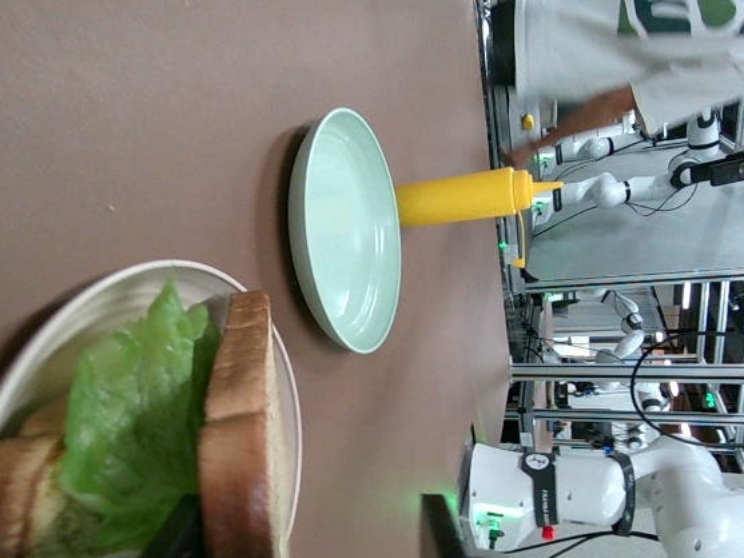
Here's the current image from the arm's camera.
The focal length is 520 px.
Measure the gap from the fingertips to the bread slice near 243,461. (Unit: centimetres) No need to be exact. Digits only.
4

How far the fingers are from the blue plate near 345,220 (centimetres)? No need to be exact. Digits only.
33

